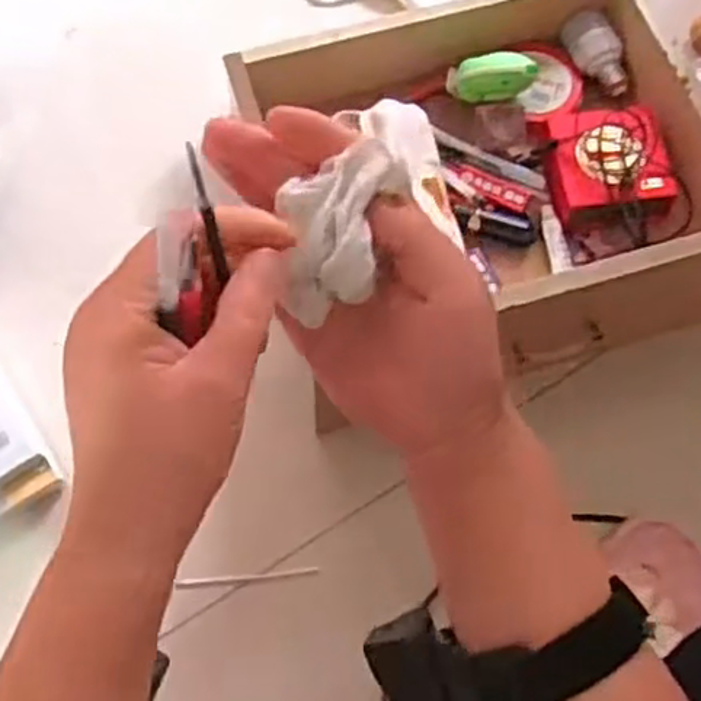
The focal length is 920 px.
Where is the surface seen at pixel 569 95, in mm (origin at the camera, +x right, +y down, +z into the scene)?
(197, -230, 824)

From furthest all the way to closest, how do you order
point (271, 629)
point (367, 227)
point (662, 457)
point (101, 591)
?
point (662, 457) → point (271, 629) → point (367, 227) → point (101, 591)

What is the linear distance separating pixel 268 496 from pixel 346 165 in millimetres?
437

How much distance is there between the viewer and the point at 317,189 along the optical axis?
339 mm

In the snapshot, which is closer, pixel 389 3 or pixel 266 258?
pixel 266 258

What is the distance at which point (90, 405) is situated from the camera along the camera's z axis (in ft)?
1.005

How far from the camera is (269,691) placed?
695 mm

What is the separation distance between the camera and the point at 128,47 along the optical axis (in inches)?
33.78

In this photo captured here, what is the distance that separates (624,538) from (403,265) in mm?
448

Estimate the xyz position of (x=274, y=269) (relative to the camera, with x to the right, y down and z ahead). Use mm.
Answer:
(-27, -29, 325)

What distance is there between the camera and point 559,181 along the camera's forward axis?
30.28 inches

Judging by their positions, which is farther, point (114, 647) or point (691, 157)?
point (691, 157)

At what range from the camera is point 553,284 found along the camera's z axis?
2.086 feet

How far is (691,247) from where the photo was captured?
0.631 m

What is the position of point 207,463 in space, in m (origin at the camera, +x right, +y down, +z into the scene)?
(-0.048, 0.038, 0.313)

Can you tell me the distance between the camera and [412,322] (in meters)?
0.349

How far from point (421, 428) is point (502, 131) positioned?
0.504 meters

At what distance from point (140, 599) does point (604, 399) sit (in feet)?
1.865

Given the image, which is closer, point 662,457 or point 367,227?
point 367,227

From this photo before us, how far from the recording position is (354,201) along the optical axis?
33.4 cm

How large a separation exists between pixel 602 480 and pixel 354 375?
493mm

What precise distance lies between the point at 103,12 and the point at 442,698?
71.9 centimetres

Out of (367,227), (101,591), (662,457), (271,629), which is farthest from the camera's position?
(662,457)
